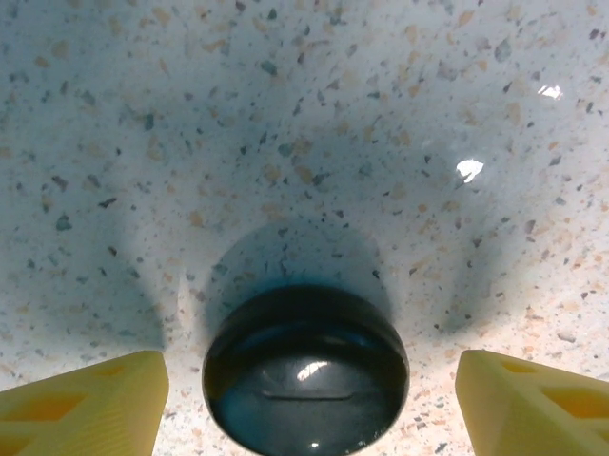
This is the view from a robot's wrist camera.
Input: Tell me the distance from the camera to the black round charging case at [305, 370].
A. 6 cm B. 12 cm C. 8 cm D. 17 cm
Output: C.
